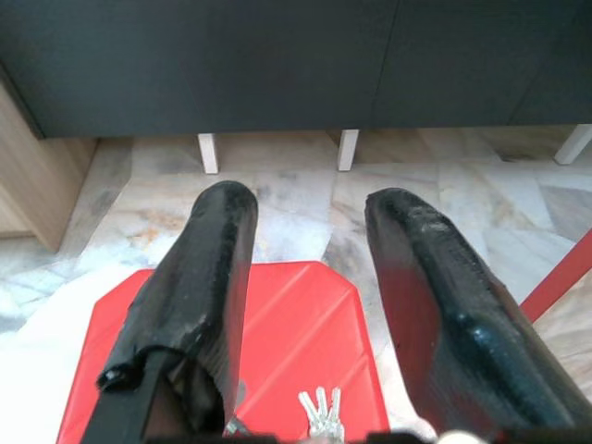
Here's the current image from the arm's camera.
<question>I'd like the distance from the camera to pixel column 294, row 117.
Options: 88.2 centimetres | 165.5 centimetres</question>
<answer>88.2 centimetres</answer>
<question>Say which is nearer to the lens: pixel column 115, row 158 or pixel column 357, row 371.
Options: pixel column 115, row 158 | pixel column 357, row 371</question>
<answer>pixel column 357, row 371</answer>
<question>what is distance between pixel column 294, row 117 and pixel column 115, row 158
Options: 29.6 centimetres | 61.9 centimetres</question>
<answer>61.9 centimetres</answer>
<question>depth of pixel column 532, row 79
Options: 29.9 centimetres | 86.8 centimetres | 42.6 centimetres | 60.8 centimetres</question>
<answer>86.8 centimetres</answer>
